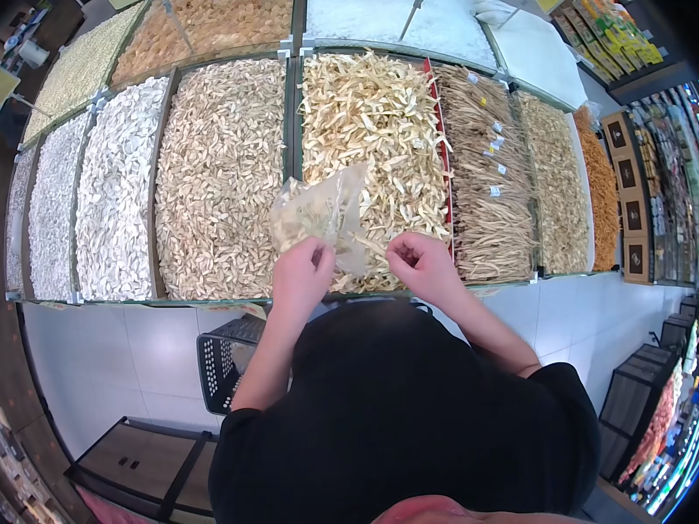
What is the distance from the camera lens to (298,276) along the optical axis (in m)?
0.36

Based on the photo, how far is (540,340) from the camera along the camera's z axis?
1.78 meters

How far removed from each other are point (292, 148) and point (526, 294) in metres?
1.86

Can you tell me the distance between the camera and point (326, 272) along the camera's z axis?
385mm

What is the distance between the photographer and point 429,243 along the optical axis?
14.09 inches

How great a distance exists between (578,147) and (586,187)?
0.18m

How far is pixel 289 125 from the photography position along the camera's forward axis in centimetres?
68.4

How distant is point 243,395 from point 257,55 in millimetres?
924

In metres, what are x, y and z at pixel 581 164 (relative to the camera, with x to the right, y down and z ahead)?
(0.988, -0.424, 0.764)

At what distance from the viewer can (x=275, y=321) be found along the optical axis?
37.4 centimetres

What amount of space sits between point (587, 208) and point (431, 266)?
3.430ft

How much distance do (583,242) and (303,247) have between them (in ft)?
3.66

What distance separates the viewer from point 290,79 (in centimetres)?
68.5

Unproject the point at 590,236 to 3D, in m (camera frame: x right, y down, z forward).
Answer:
(1.040, -0.124, 0.802)

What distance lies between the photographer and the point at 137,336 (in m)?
1.27

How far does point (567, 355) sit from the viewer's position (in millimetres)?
1828

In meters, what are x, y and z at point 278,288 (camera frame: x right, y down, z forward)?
(-0.101, 0.038, 0.377)
